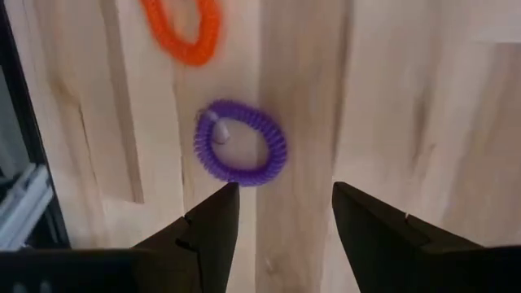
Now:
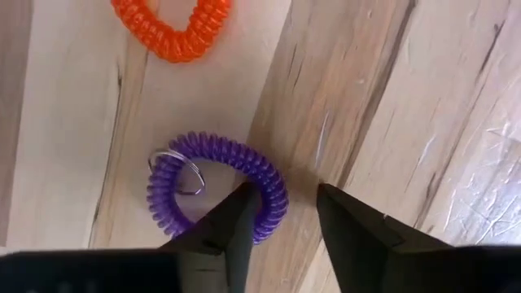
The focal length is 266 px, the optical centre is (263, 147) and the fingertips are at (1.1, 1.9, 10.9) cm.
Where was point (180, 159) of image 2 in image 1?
[212, 121]
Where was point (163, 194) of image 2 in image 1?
[204, 145]
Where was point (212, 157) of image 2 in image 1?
[234, 117]
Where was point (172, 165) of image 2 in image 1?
[208, 125]
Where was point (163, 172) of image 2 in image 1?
[202, 130]
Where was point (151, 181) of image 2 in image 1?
[197, 137]
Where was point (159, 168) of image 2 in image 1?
[200, 127]
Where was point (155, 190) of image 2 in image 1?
[199, 143]
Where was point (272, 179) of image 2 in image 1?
[274, 135]
